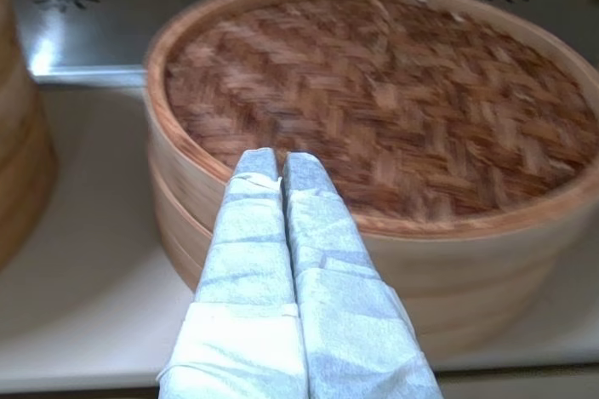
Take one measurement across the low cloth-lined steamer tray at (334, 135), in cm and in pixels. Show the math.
Actual size ≈ 25.1 cm
Endpoints: (147, 68), (585, 225)
Apparent size = √((585 − 147)² + (225 − 68)²) = 465 px
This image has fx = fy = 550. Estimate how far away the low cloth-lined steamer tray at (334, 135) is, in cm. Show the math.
Distance from the camera = focal length × actual size / apparent size = 550 × 25.1 / 465 = 29.7 cm
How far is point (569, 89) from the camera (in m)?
0.33
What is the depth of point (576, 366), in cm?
33.5
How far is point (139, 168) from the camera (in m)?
0.43
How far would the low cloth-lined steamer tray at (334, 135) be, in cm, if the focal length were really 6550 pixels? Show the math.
Distance from the camera = focal length × actual size / apparent size = 6550 × 25.1 / 465 = 353.6 cm
